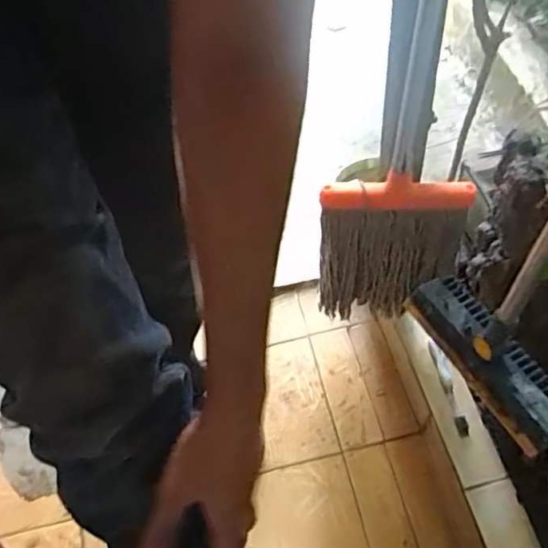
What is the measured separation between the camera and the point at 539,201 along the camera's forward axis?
2.448 ft

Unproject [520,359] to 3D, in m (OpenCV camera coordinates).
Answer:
(0.270, 0.093, 0.620)

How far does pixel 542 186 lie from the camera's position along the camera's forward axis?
0.75 meters

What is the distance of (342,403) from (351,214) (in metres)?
0.45

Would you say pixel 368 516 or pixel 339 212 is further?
pixel 368 516

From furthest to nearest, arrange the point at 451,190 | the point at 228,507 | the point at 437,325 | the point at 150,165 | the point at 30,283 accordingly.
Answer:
the point at 451,190, the point at 437,325, the point at 150,165, the point at 228,507, the point at 30,283

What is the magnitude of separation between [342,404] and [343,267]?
33.5 centimetres

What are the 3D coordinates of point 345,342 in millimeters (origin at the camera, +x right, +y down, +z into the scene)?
(147, 141, 1164)

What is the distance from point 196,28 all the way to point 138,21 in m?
0.23

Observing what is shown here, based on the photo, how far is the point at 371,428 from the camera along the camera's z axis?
1066 mm

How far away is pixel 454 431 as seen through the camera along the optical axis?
962mm

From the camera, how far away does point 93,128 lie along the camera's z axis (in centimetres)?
53.4

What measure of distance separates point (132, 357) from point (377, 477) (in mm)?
744

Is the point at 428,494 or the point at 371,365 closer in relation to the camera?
the point at 428,494

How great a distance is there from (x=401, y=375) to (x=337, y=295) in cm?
26.2

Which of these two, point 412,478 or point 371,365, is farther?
point 371,365

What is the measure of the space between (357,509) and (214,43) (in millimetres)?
885

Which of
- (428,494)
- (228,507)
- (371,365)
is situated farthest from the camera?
(371,365)

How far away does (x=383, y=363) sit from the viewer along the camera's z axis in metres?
1.14

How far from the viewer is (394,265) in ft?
2.92

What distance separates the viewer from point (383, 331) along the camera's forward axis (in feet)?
3.83

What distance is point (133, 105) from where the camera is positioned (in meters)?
0.55

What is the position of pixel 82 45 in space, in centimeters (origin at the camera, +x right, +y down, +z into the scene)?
(-16.4, -19.6, 49.8)
